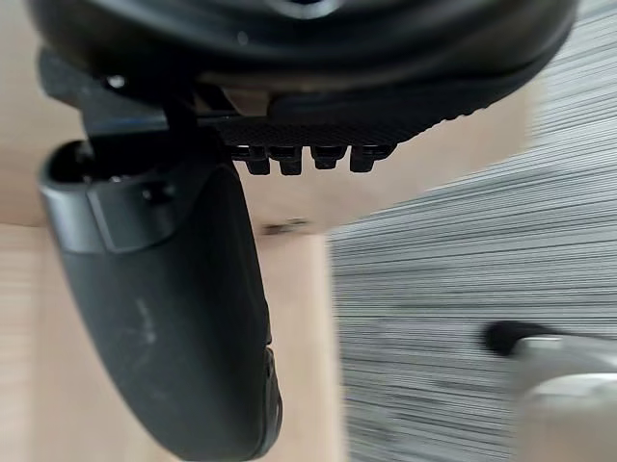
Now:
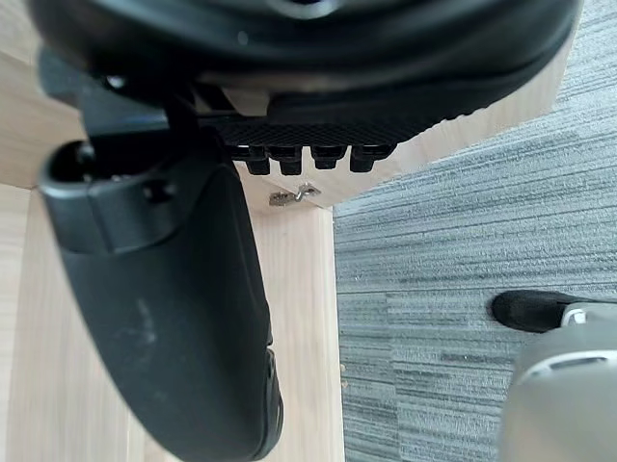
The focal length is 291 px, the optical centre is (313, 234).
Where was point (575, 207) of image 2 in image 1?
[561, 241]
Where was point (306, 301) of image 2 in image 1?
[303, 326]
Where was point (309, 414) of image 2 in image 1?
[307, 436]
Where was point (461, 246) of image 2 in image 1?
[452, 275]
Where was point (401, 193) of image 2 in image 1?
[393, 220]
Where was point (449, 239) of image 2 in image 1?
[440, 267]
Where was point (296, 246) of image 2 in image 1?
[293, 272]
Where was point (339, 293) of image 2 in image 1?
[335, 315]
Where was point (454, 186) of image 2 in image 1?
[443, 215]
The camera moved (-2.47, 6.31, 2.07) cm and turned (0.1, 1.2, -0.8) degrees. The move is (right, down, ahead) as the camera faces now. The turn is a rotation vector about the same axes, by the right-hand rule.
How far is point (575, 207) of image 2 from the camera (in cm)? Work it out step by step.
In image 1: (561, 241)
Lens distortion: small
With the camera's turn undone = (561, 241) rotated by (-0.1, -1.2, 0.8) degrees = (551, 245)
Parallax in y = 245 − 207 = 38 px
Pixels from centre = 245 − 234 = 11 px
Depth = (focal length × move down − pixels from centre × move ahead) ÷ parallax = (291 × 6.31 − 11 × 2.07) ÷ 38 = (1836.21 − 22.77) ÷ 38 = 1813.44 ÷ 38 = 47.7 cm
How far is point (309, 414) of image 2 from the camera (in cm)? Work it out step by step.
In image 1: (307, 436)
Lens distortion: small
With the camera's turn undone = (307, 436) rotated by (-0.1, -1.2, 0.8) degrees = (298, 437)
Parallax in y = 437 − 414 = 23 px
Pixels from centre = 437 − 234 = 203 px
Depth = (focal length × move down − pixels from centre × move ahead) ÷ parallax = (291 × 6.31 − 203 × 2.07) ÷ 23 = (1836.21 − 420.21) ÷ 23 = 1416 ÷ 23 = 61.6 cm
